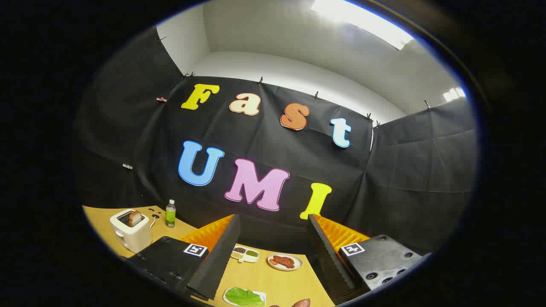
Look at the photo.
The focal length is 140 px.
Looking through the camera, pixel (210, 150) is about 848 mm away.
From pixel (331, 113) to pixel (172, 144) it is 1254 mm.
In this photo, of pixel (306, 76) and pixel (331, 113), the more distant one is pixel (306, 76).
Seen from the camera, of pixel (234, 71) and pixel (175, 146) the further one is pixel (234, 71).
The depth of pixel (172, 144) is 833 mm.
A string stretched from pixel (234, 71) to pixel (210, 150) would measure 1191 mm.
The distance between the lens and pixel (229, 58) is 1360 mm.
